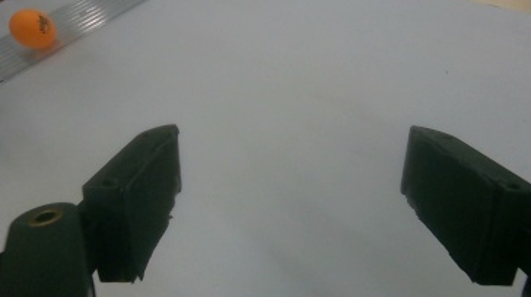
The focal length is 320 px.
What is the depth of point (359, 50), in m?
0.290
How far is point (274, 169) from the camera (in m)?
0.218
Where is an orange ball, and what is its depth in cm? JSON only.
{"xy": [31, 24], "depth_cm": 32.0}
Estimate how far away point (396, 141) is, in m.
0.222
